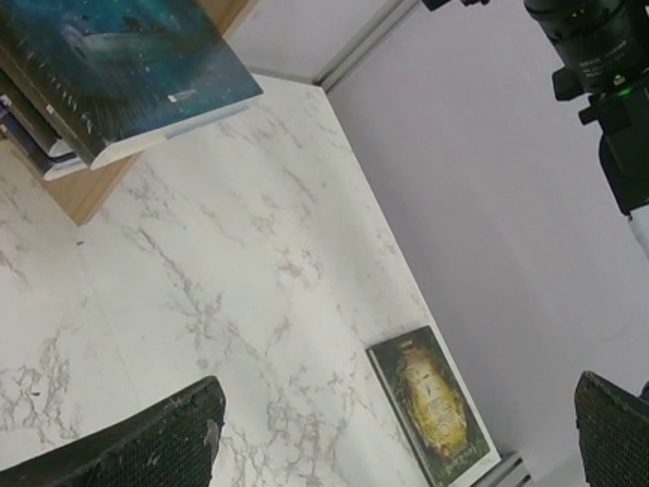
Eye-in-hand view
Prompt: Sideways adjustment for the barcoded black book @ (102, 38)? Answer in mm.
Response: 172 millimetres left

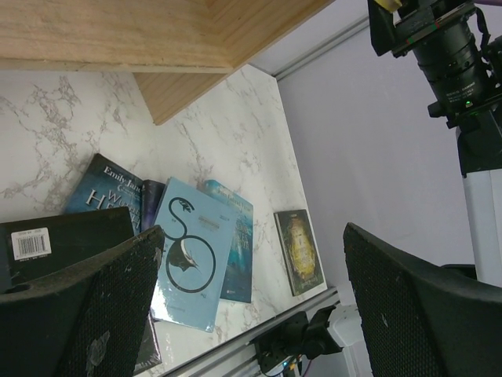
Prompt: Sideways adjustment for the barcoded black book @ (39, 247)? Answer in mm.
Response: 253 millimetres left

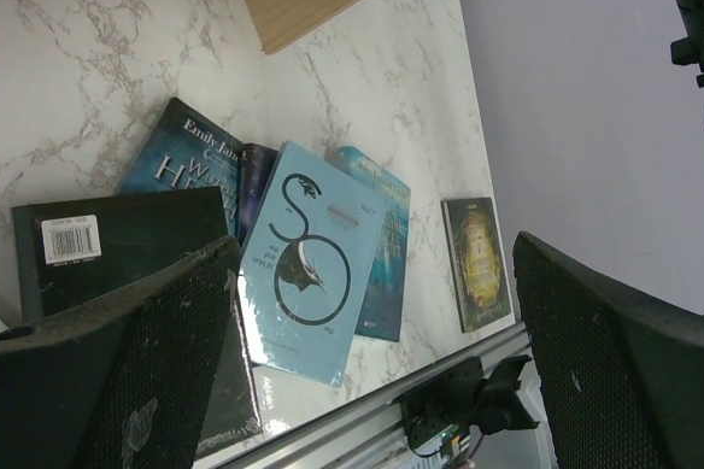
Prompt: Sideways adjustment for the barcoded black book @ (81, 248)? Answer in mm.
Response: 222 millimetres left

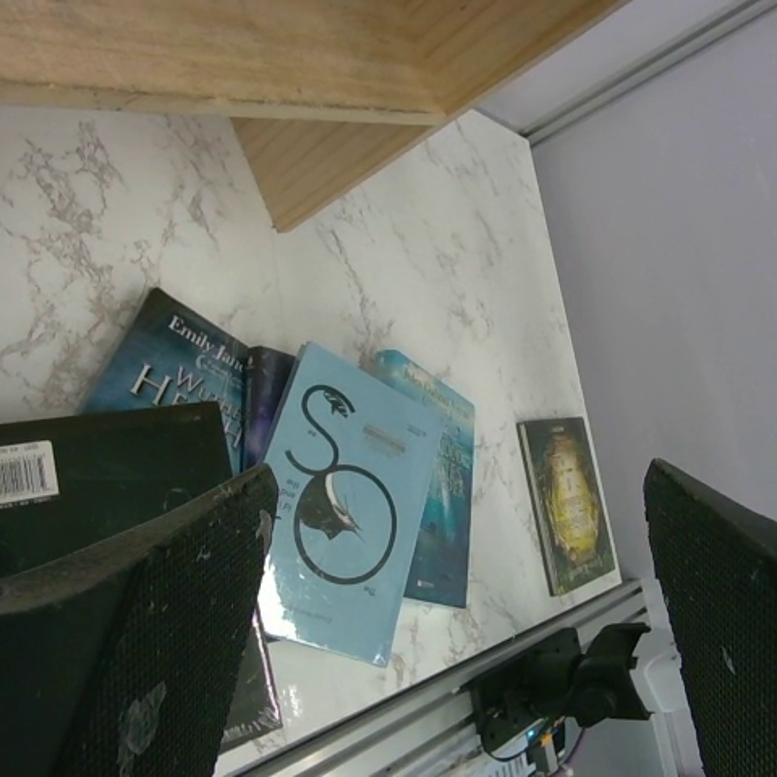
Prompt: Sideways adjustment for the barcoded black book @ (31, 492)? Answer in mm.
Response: 242 millimetres left

